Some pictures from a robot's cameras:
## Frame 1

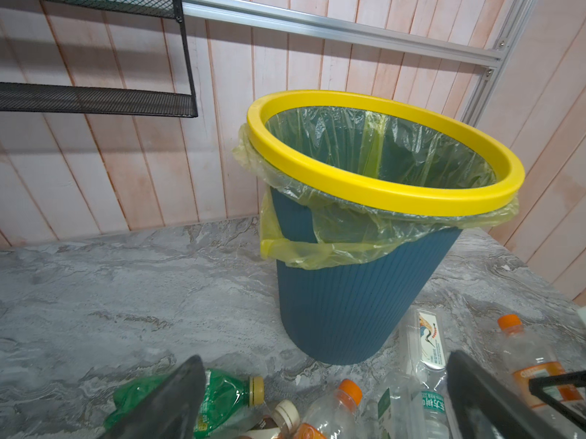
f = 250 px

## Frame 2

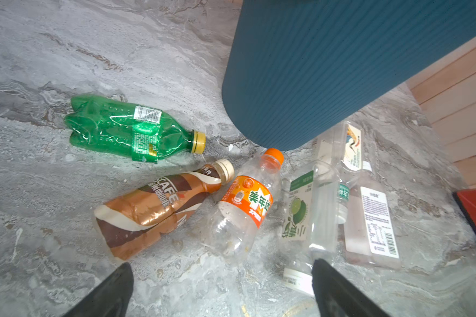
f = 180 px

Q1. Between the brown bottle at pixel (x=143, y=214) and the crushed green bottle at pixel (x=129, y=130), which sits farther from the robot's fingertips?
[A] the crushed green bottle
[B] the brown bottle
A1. [A]

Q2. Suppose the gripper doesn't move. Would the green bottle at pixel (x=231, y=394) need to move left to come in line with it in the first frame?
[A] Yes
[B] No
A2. [B]

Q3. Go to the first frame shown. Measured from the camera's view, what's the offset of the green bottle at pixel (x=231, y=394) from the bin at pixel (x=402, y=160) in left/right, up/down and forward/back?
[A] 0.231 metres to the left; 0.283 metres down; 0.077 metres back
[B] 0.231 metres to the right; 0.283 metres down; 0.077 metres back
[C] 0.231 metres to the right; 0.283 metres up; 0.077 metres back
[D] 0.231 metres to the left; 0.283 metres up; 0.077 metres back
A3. [A]

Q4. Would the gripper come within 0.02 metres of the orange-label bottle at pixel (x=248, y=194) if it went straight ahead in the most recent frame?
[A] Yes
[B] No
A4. [B]

